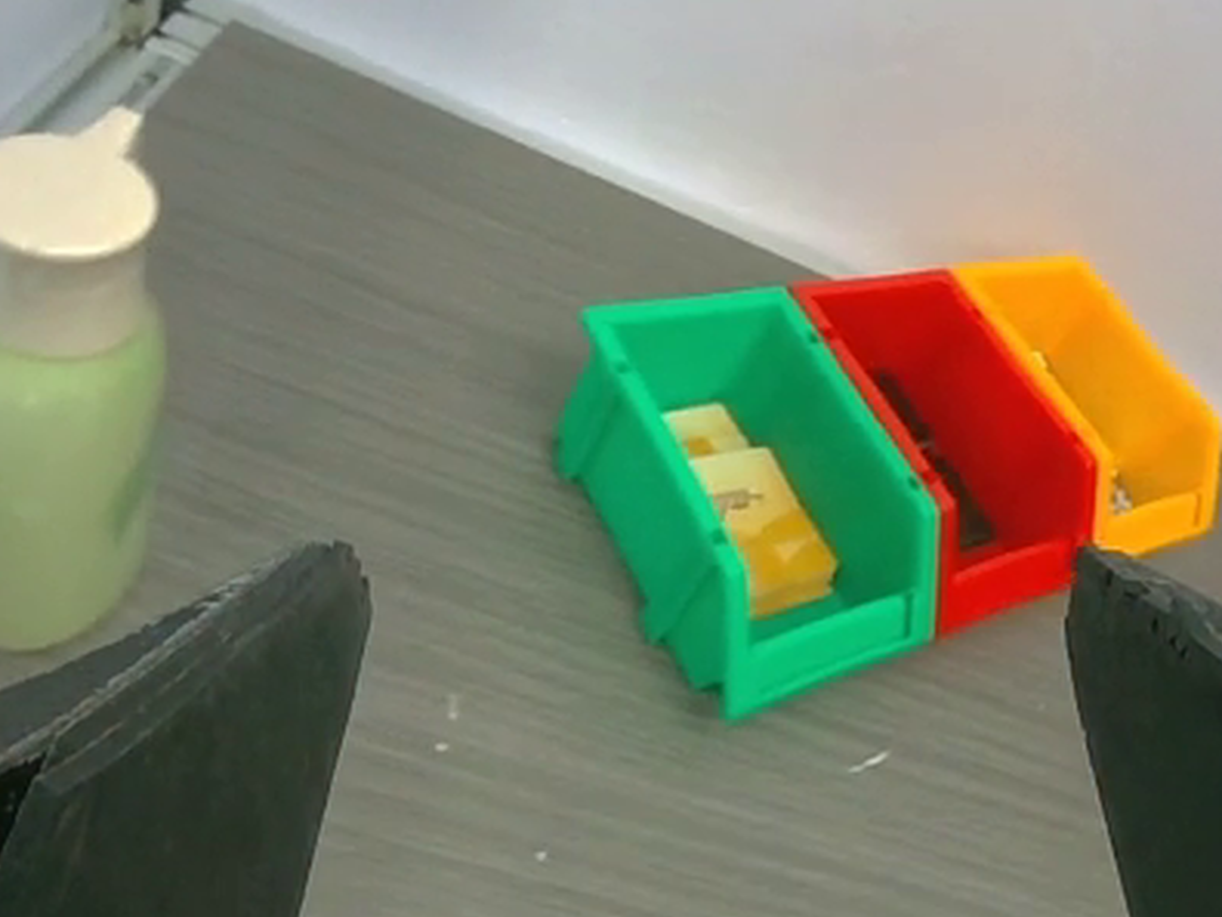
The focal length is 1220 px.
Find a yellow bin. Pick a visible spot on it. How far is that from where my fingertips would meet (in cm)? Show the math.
Where the fingertips would meet: at (713, 578), depth ≈ 14.9 cm
Yellow bin: at (1152, 430), depth ≈ 71.5 cm
Ahead = object depth - fingertip depth = 71.5 - 14.9 = 56.6 cm
Right of the fingertips ≈ 24.7 cm
Down from the fingertips ≈ -1.8 cm
Distance = sqrt(ahead^2 + right^2 + down^2) = sqrt(56.6^2 + 24.7^2 + (-1.8)^2) = 61.8 cm
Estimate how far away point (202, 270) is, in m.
0.56
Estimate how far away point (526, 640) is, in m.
0.50
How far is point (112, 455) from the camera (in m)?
0.37
